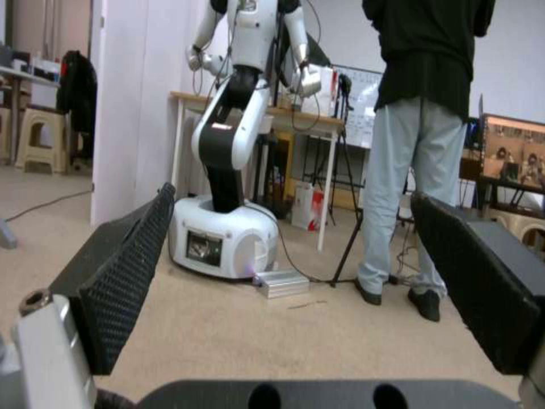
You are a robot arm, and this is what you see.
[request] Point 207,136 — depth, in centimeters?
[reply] about 114.8 cm
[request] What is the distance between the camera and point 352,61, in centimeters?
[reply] about 390.4 cm
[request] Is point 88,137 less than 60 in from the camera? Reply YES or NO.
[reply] NO
